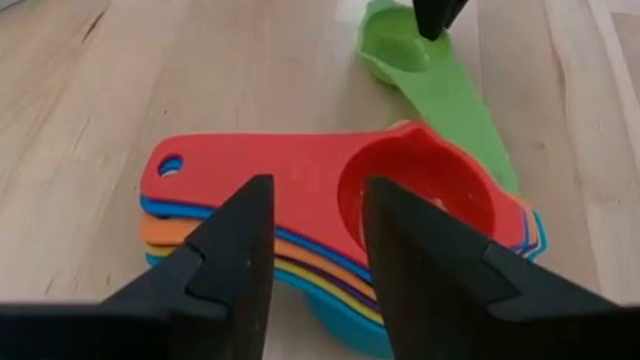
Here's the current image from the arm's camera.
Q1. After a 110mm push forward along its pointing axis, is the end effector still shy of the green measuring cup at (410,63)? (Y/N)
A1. Y

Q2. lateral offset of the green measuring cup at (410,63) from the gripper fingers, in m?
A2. right 0.068

